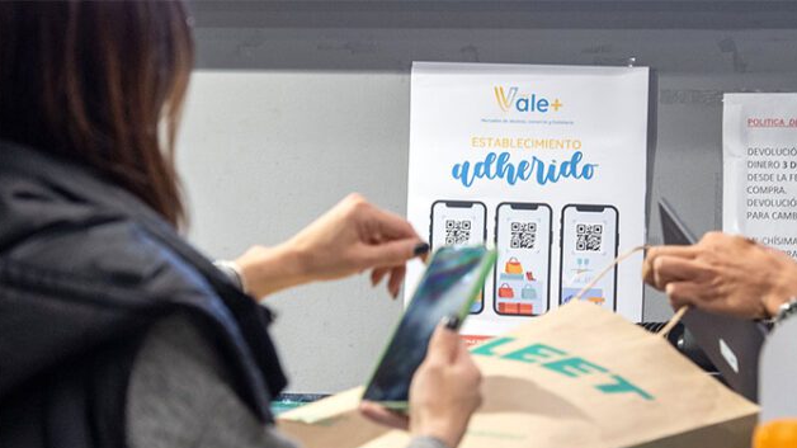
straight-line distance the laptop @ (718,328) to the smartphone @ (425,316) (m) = 0.38
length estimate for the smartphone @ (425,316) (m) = 0.14
